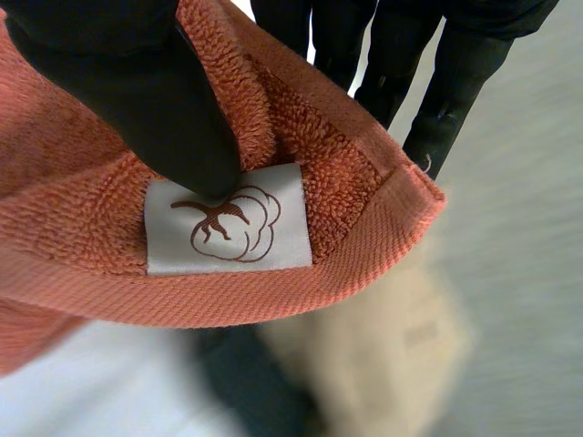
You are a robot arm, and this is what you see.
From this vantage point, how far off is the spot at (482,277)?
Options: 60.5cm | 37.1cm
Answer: 60.5cm
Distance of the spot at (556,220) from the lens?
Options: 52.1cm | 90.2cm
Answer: 52.1cm
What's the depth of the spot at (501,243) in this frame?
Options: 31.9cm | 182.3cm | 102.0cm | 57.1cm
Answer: 57.1cm
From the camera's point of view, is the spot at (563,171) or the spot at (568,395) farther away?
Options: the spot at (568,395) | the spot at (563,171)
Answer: the spot at (568,395)
